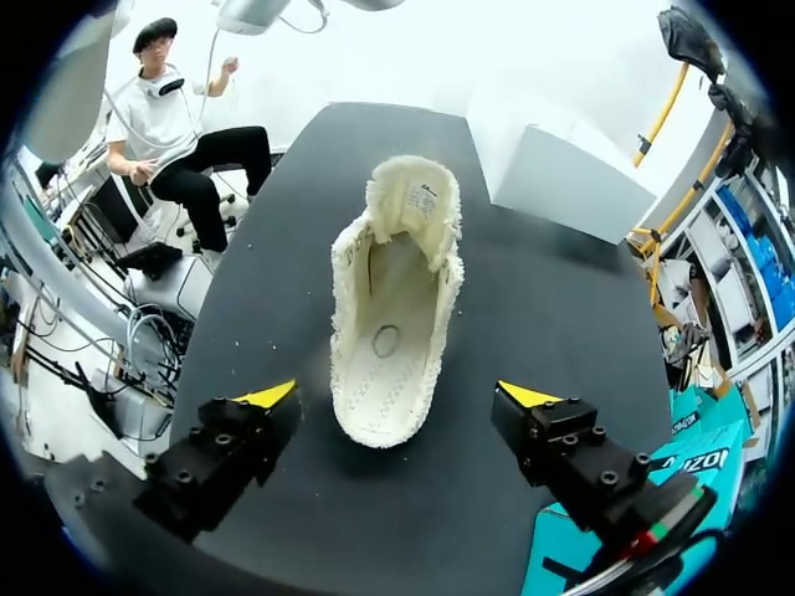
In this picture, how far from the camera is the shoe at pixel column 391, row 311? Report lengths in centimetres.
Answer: About 23.1 centimeters.
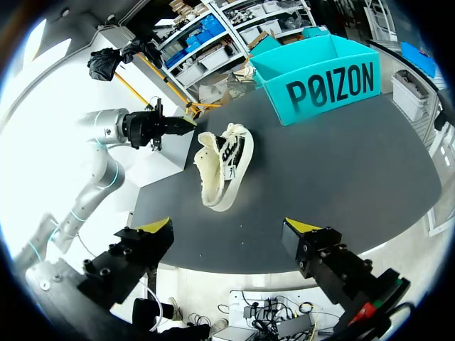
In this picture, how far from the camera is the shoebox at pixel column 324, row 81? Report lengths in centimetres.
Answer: About 27.2 centimeters.
